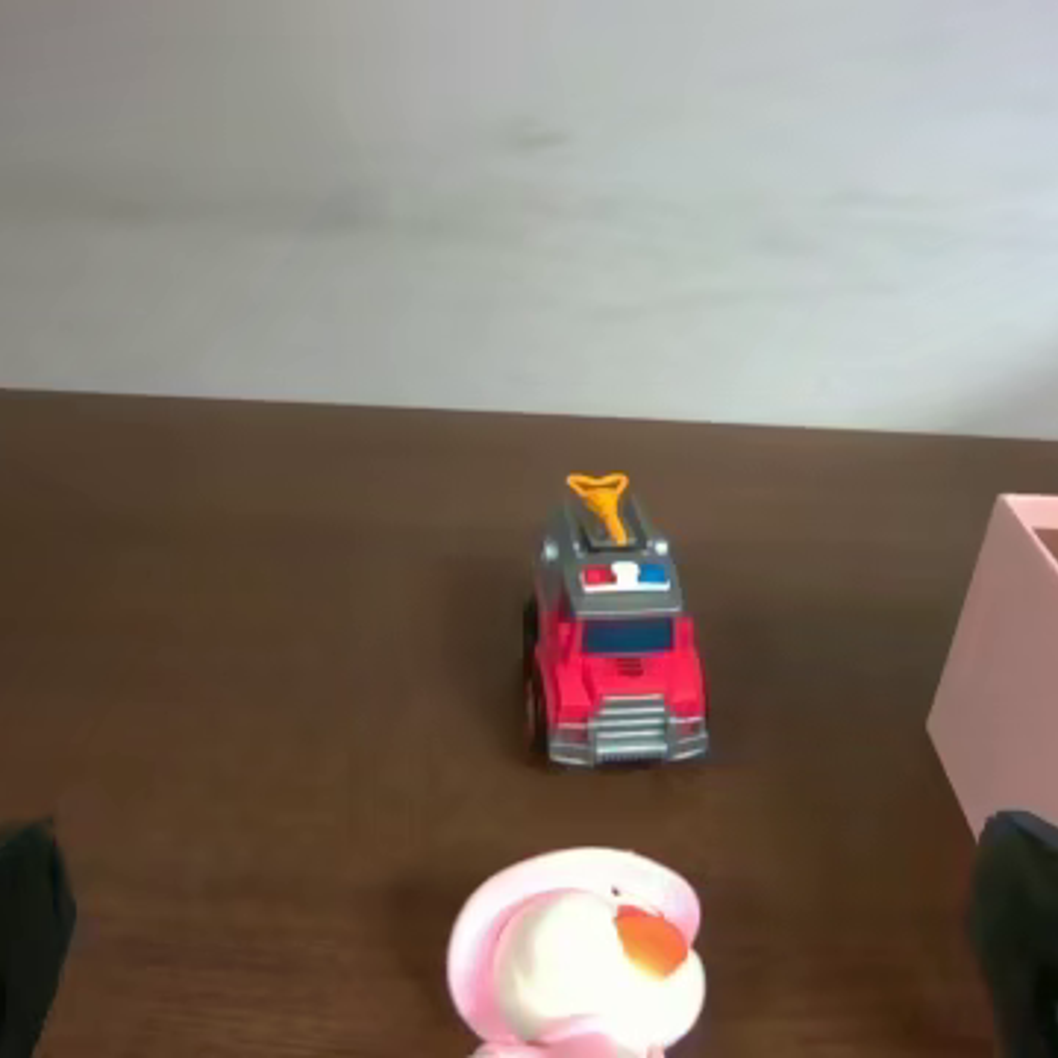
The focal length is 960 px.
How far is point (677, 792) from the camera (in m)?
0.337
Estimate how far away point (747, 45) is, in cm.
51.5
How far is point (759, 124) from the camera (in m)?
0.534
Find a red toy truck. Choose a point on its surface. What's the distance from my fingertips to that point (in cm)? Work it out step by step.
Where the fingertips would meet: at (516, 869), depth ≈ 9.5 cm
Red toy truck: at (612, 662), depth ≈ 33.6 cm
Ahead = object depth - fingertip depth = 33.6 - 9.5 = 24.1 cm
Right of the fingertips ≈ 3.1 cm
Down from the fingertips ≈ 1.2 cm
Straight-line distance = √(ahead² + right² + down²) = √(24.1² + 3.1² + 1.2²) = 24.3 cm
